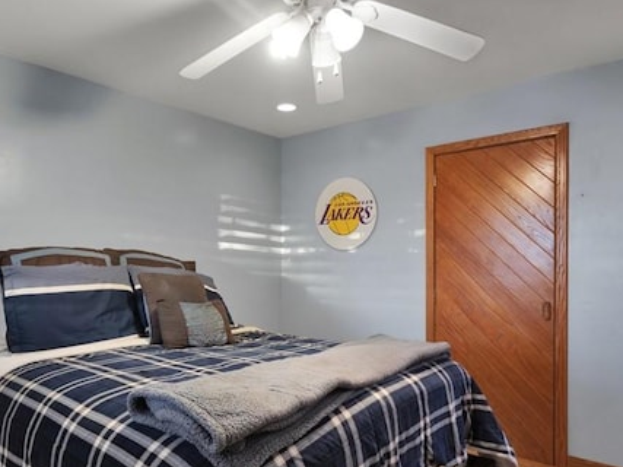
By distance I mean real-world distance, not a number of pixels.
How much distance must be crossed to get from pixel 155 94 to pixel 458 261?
2344 millimetres

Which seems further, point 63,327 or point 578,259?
point 578,259

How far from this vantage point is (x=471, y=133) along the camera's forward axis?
3.31m

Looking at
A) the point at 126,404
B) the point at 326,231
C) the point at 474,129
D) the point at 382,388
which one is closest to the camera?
the point at 126,404

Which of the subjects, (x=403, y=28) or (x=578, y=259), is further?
(x=578, y=259)

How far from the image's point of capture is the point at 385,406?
1482 millimetres

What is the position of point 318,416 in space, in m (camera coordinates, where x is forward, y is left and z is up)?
(1.25, -0.02, -0.50)

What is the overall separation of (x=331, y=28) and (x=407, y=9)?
0.66m

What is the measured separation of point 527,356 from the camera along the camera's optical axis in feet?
9.88

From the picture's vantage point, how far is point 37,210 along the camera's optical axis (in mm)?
2602

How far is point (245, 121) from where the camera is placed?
12.5 feet

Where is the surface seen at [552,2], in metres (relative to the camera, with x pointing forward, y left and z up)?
(2.17, -1.03, 0.99)

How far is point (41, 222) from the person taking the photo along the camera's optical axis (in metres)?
2.62

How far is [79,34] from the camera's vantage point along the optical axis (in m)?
2.31

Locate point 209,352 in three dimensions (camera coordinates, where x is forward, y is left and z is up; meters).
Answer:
(2.05, 0.46, -0.53)

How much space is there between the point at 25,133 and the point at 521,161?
117 inches

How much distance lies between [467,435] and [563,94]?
213 centimetres

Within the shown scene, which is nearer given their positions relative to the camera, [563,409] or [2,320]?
[2,320]

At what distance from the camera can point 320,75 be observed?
2067 mm

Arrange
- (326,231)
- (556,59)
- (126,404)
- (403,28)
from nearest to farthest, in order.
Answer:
(126,404)
(403,28)
(556,59)
(326,231)

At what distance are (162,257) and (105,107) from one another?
1022 millimetres

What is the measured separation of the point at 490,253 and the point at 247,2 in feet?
7.05

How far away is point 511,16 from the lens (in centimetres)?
229
